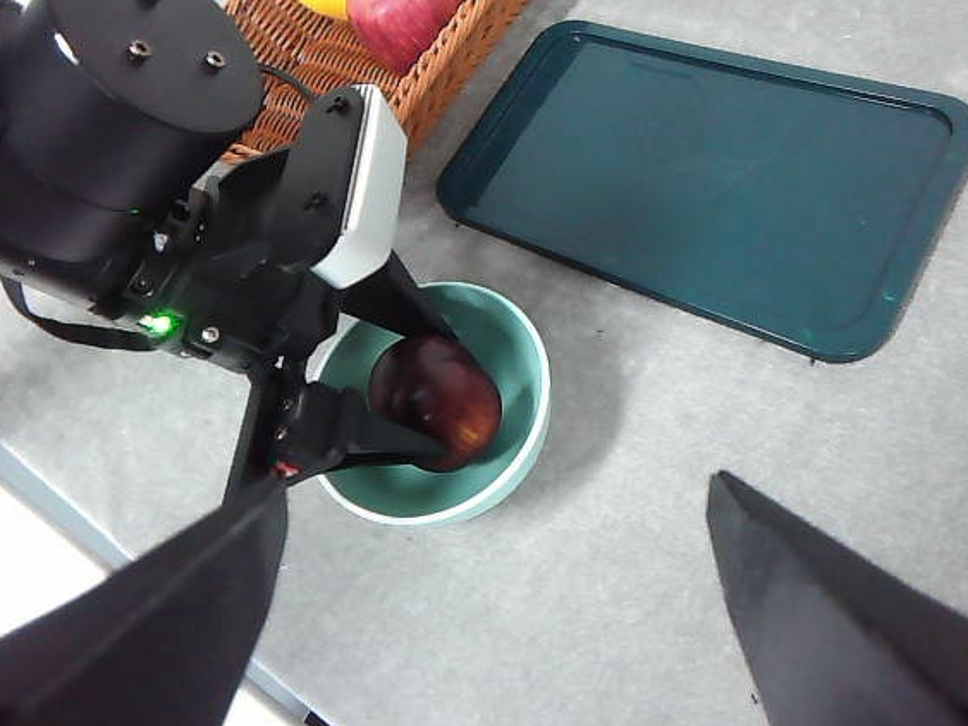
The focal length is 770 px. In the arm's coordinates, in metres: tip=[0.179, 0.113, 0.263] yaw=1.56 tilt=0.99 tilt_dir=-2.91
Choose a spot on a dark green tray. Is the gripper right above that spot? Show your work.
Dark green tray: at (764, 195)
Where the gripper would land: (690, 696)
Error right in the image: about 0.069 m
Error up in the image: about 0.238 m
Image right, in the arm's axes = (cos(yaw), sin(yaw)) = (cos(1.56), sin(1.56)) = (0.011, 1.000)
Image up, in the arm's axes = (-sin(yaw), cos(yaw)) = (-1.000, 0.011)
Move = error right * image right + error up * image up = 0.069 * (0.011, 1.000) + 0.238 * (-1.000, 0.011) = (-0.237, 0.072) m
Target = tip + move = (0.179, 0.113) + (-0.237, 0.072) = (-0.058, 0.185) m
Distance to move = sqrt((-0.237)^2 + 0.072^2) = 0.248 m
Lined up (within 0.02 m)? 0.248 >= 0.02, so no
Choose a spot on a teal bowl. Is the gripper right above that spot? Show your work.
Teal bowl: at (416, 496)
Where the gripper would land: (690, 696)
Error right in the image: about -0.108 m
Error up in the image: about 0.080 m
Image right, in the arm's axes = (cos(yaw), sin(yaw)) = (cos(1.56), sin(1.56)) = (0.011, 1.000)
Image up, in the arm's axes = (-sin(yaw), cos(yaw)) = (-1.000, 0.011)
Move = error right * image right + error up * image up = -0.108 * (0.011, 1.000) + 0.080 * (-1.000, 0.011) = (-0.081, -0.107) m
Target = tip + move = (0.179, 0.113) + (-0.081, -0.107) = (0.098, 0.006) m
Distance to move = sqrt((-0.081)^2 + (-0.107)^2) = 0.134 m
Lined up (within 0.02 m)? 0.134 >= 0.02, so no
